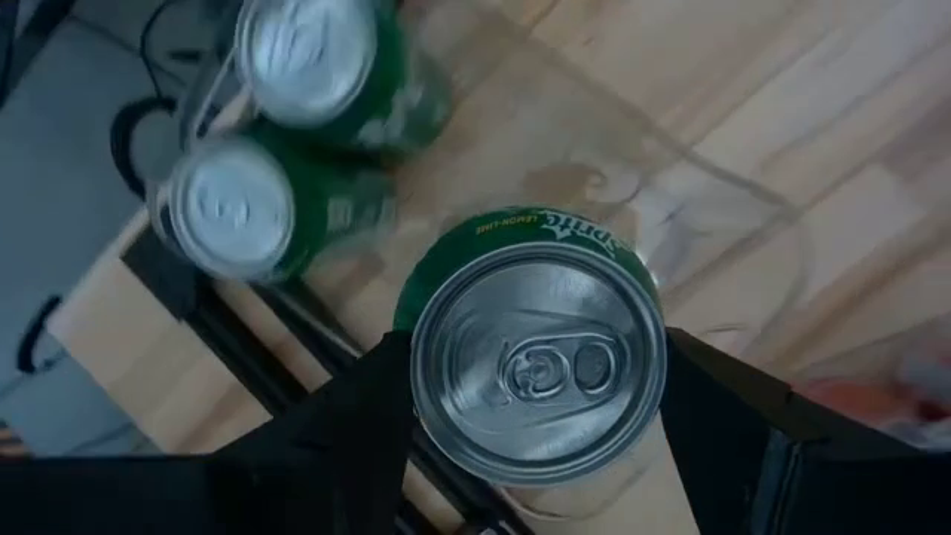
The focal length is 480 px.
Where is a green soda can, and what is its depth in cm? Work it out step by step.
Position in the image: (272, 208)
Endpoints: (248, 280), (299, 153)
Size in pixels = sqrt((299 - 248)^2 + (280 - 153)^2) = 137 px
Physical size ≈ 5.5 cm
Distance = focal length * physical size / size in pixels = 480 * 5.5 / 137 = 19.3 cm
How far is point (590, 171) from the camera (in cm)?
29.2
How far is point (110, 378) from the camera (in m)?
0.37
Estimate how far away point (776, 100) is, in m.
0.27
